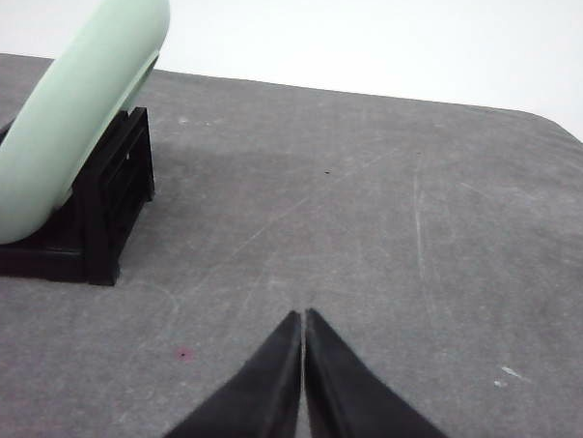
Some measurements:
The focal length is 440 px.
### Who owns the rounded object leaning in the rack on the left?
I can't tell from the photo who owns it.

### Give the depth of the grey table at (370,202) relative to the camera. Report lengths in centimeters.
40.7

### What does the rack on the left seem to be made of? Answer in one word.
Wood

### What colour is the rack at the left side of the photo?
The rack is black.

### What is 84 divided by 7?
It's 12.

